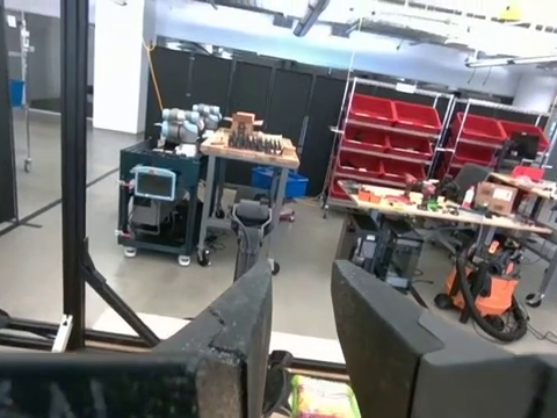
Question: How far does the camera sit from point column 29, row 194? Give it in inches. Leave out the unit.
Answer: 144.8

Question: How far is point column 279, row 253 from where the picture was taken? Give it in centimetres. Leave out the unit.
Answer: 350.7

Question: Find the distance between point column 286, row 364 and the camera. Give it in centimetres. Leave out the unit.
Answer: 78.6

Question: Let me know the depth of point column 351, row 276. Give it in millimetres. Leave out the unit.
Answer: 92

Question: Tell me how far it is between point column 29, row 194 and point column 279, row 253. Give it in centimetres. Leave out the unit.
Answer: 260.5

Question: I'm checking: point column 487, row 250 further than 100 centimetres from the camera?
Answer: yes

